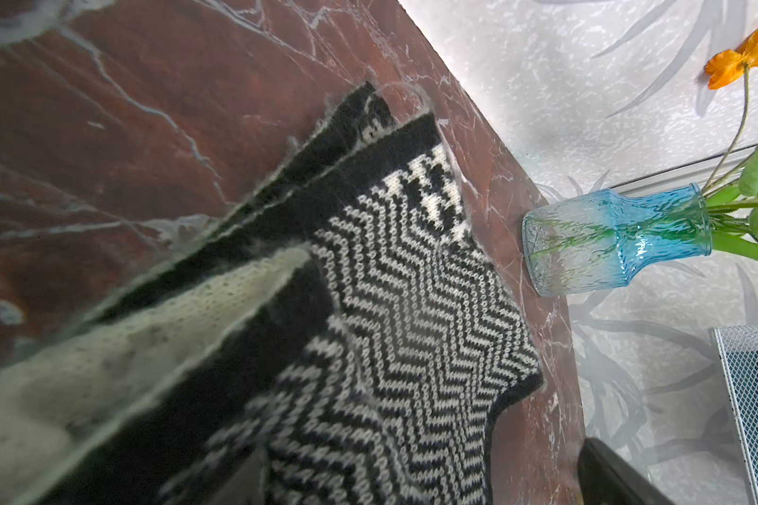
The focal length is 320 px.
gripper lateral delta to the scarf @ <411, 337> ... left 0.5 cm
